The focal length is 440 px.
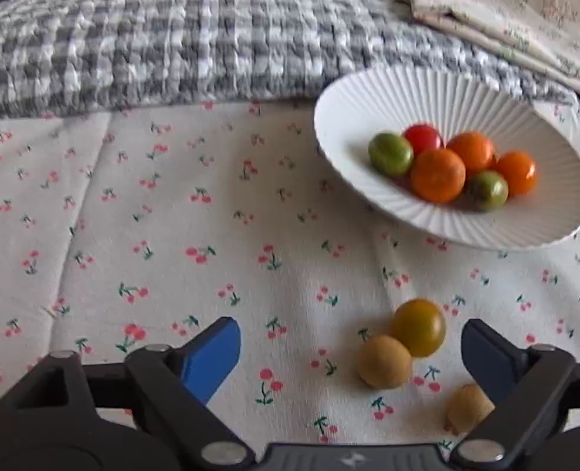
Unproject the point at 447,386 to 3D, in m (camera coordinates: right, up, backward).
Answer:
(0.079, -0.080, -0.206)

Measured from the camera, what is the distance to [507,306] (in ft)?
0.793

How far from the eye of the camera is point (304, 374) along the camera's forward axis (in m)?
0.210

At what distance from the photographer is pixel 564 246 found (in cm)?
27.8

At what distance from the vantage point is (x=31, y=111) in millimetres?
338

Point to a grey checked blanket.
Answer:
(182,22)

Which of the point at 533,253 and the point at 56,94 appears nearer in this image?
the point at 533,253

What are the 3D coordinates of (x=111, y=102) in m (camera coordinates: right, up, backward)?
(-0.157, 0.112, -0.343)

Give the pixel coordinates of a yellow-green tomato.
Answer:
[418,328]

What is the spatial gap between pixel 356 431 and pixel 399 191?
0.157m

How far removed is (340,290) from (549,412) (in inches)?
7.00

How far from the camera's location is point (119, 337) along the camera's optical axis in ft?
0.715

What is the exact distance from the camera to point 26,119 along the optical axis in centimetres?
33.8

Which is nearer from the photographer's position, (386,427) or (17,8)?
(386,427)

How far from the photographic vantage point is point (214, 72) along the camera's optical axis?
0.355 m

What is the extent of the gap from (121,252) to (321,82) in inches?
8.81

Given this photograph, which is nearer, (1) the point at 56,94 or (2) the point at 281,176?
(2) the point at 281,176

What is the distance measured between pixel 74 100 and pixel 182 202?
0.165 metres

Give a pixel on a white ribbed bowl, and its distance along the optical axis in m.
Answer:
(528,233), 0.245 m

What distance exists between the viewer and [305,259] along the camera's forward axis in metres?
0.257
